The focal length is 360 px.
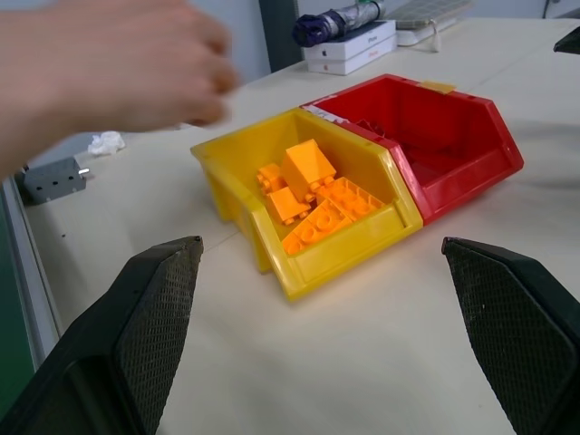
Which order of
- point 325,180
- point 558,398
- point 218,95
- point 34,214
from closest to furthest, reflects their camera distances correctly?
point 558,398
point 218,95
point 325,180
point 34,214

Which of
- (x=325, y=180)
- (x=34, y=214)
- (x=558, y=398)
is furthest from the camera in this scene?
(x=34, y=214)

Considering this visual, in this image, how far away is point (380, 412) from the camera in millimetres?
189

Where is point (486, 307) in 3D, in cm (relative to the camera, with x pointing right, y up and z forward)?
(4.5, -2.0, 8.1)

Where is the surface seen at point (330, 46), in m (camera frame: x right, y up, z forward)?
(0.074, 0.320, 0.664)

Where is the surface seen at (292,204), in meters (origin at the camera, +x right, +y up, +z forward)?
(0.001, 0.013, 0.329)

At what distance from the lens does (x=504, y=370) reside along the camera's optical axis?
2.93 inches

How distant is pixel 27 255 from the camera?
9.88 inches

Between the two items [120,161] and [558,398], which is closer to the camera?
[558,398]

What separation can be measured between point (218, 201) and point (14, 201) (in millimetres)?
187

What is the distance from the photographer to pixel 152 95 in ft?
0.607

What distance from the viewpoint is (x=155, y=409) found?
0.069 metres

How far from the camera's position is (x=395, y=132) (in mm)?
408

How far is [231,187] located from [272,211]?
80mm

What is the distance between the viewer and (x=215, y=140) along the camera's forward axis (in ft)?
1.124

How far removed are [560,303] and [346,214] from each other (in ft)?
0.730

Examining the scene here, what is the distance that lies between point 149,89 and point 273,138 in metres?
0.193

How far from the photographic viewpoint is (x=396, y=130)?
0.407 metres

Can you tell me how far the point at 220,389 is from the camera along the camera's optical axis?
21.5 centimetres

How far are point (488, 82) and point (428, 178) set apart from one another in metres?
0.299

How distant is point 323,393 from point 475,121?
26.7 centimetres

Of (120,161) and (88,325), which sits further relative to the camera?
(120,161)

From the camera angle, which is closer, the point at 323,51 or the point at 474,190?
the point at 474,190
